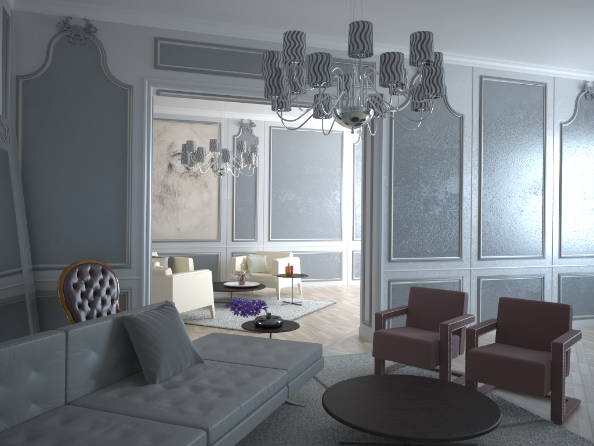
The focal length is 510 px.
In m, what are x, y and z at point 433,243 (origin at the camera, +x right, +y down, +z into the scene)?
(1.32, 0.28, 4.96)

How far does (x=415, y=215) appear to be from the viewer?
489 cm

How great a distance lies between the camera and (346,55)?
15.3 feet

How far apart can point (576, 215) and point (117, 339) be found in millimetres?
4966

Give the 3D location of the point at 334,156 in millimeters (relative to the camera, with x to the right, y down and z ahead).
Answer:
(623, -957, 8565)

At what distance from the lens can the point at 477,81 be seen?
511 centimetres

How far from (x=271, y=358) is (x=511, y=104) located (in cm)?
382

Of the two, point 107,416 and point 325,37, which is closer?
point 107,416

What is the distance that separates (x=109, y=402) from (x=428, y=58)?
2.12 m

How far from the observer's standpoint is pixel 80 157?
155 inches

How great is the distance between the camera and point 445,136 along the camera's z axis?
500cm

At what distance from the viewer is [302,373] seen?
114 inches

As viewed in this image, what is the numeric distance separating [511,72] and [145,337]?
4.51 m

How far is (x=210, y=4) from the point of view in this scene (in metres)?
3.87

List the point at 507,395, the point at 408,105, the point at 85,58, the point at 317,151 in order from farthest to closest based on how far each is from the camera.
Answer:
the point at 317,151 → the point at 408,105 → the point at 85,58 → the point at 507,395

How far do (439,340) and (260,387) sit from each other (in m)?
1.53

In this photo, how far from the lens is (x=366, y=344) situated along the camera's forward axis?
471 centimetres

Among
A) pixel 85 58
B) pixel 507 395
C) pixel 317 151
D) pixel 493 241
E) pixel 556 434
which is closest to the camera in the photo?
pixel 556 434

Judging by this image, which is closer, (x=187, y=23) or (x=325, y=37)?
(x=187, y=23)

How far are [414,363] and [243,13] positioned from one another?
2887mm

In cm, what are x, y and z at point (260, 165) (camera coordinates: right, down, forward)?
(-58, -76, 815)

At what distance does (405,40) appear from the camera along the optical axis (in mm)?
4599

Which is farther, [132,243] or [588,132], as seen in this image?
[588,132]
